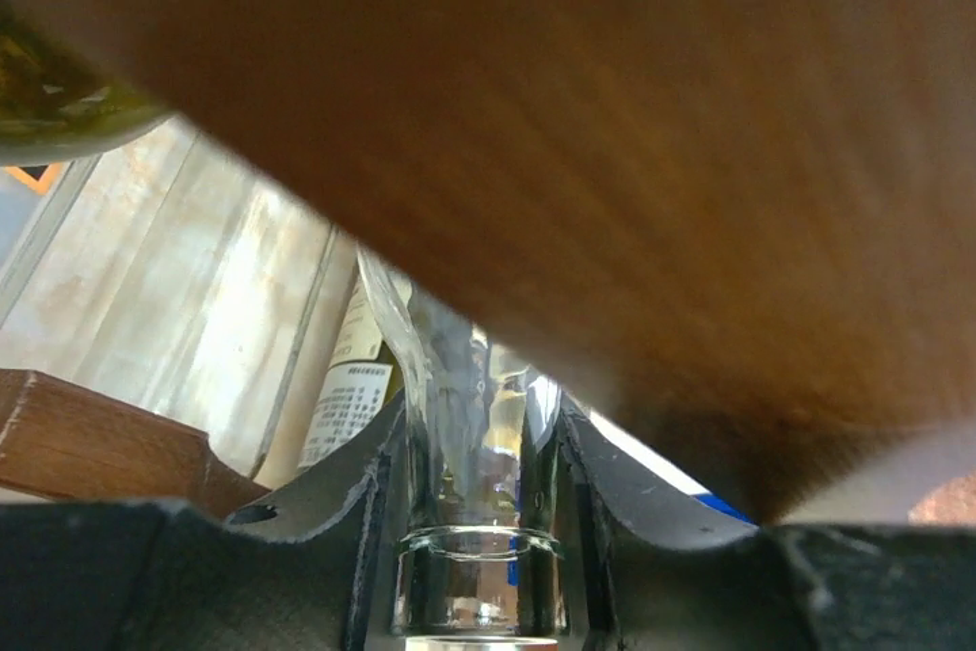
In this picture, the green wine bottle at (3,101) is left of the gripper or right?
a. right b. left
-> b.
